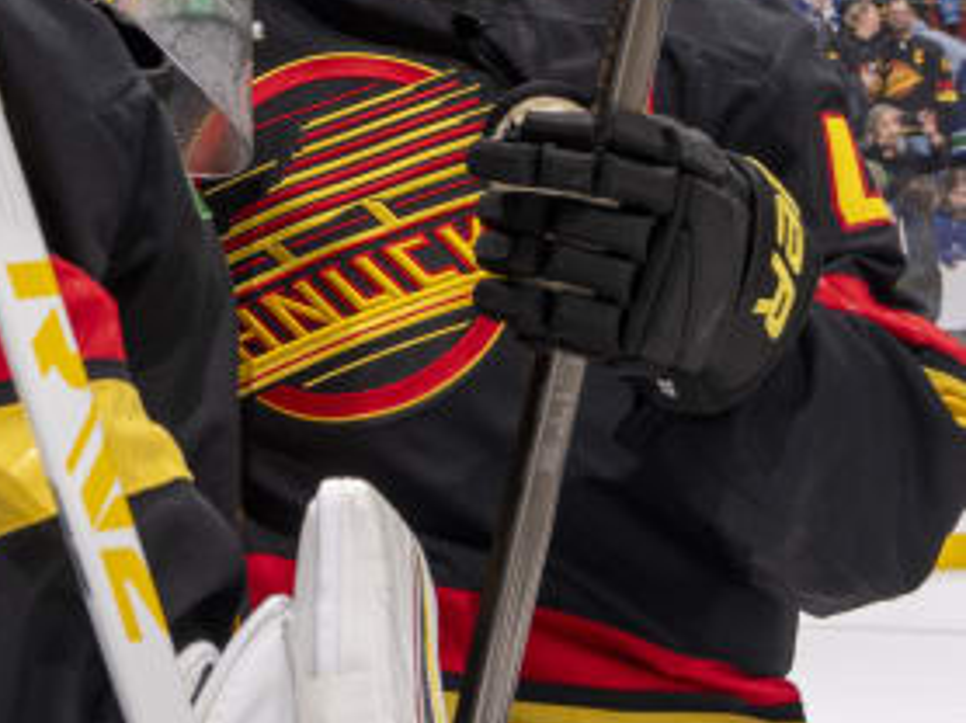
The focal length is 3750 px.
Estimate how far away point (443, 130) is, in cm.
295.4
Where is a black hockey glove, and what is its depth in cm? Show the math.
Position in the image: (644, 252)
Edge pixels: (470, 168), (800, 325)
Size in pixels = sqrt((800 - 470)^2 + (325 - 168)^2) = 365 px
True size ≈ 24.8 cm
Distance from the camera = focal length * true size / size in pixels = 3750 * 24.8 / 365 = 254.8 cm
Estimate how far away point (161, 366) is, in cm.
222.8
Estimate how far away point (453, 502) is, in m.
2.823
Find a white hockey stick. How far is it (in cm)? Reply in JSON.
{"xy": [46, 352], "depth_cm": 196.2}
